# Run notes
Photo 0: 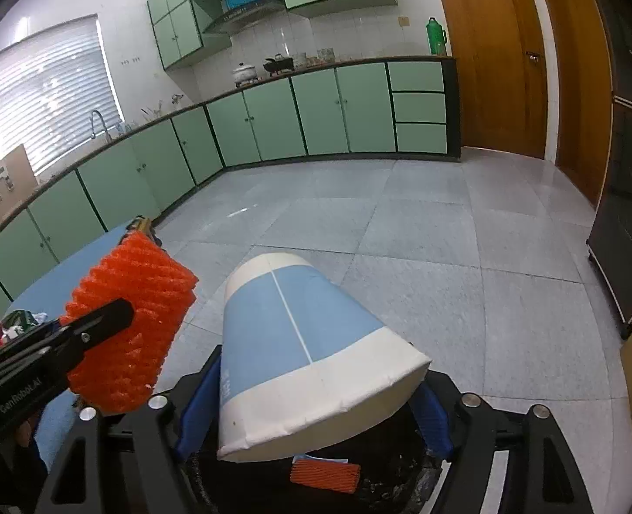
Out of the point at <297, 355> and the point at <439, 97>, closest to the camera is the point at <297, 355>.
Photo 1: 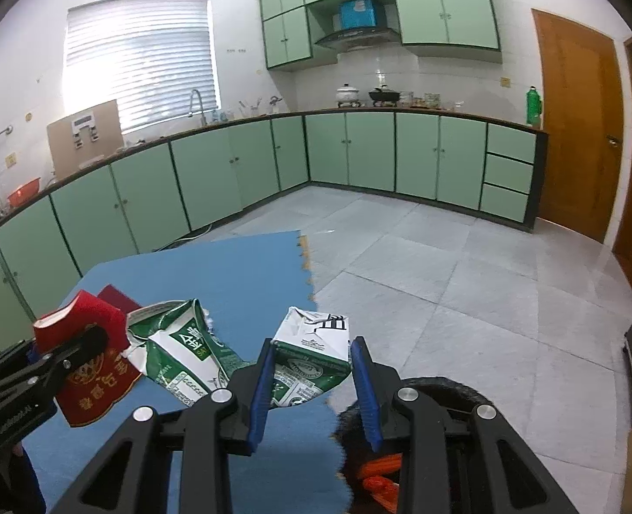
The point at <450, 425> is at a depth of 6 centimetres.
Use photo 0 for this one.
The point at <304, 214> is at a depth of 140 centimetres.
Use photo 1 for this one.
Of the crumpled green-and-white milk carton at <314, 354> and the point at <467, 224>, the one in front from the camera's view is the crumpled green-and-white milk carton at <314, 354>.
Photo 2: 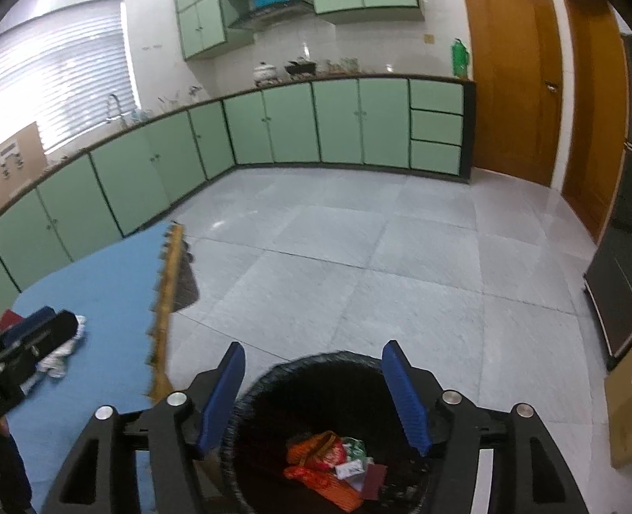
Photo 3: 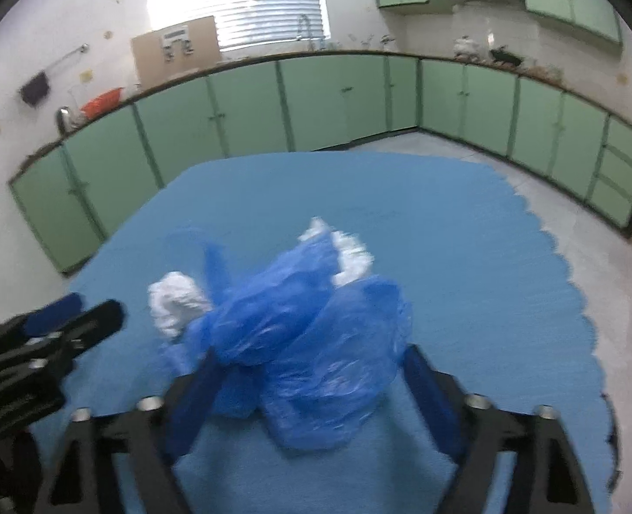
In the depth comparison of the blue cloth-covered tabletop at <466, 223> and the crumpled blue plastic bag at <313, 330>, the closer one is the crumpled blue plastic bag.
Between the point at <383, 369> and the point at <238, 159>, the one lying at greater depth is the point at <238, 159>.
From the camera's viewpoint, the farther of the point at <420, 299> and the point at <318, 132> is the point at <318, 132>.
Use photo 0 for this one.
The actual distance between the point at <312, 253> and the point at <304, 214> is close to 36 centimetres.
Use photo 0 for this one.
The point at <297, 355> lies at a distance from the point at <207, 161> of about 260 centimetres.
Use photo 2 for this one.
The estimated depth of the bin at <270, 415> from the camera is 41 centimetres.
